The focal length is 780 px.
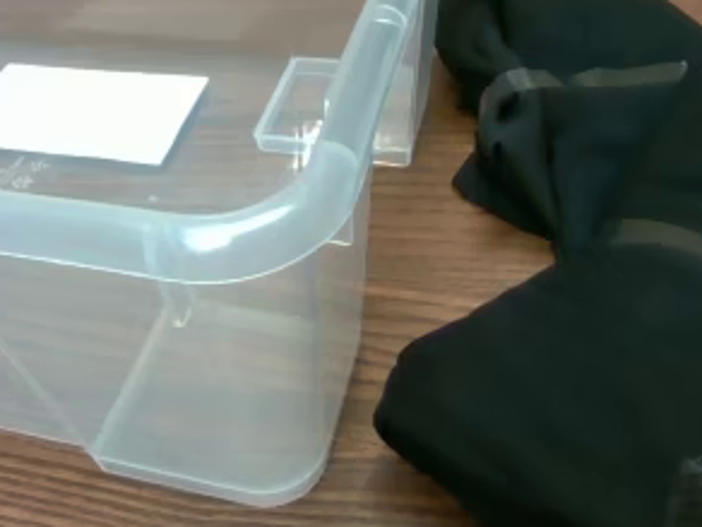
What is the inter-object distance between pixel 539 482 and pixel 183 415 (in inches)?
3.82

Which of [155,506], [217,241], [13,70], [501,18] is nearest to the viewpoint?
[217,241]

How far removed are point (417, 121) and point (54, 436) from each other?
211 mm

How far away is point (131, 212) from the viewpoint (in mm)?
152

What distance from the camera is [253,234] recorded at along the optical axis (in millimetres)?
144

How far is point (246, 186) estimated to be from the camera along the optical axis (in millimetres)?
353

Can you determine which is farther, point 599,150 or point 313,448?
point 599,150

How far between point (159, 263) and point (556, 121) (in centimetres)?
21.9

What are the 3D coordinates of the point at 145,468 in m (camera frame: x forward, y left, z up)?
(0.253, 0.066, -0.065)

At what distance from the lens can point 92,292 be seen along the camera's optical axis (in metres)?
0.177

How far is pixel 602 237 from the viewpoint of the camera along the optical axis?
27.3 centimetres

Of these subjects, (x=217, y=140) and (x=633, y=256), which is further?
(x=217, y=140)

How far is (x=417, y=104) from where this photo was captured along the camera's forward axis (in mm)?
351

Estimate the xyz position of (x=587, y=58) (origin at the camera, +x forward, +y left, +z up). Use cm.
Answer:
(35.0, -10.6, 9.2)

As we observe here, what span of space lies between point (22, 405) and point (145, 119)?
18.5 cm

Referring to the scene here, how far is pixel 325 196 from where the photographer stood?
151mm

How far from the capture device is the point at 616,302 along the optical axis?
24.2 cm

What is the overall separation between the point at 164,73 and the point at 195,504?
0.255 meters

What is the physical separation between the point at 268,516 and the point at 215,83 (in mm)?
245

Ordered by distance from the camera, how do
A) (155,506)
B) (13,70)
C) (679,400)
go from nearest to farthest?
(679,400) < (155,506) < (13,70)

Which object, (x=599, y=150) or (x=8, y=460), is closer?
(x=8, y=460)

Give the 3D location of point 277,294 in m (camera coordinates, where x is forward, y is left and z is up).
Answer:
(0.167, 0.016, -0.006)

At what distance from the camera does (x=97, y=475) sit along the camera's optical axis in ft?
0.855
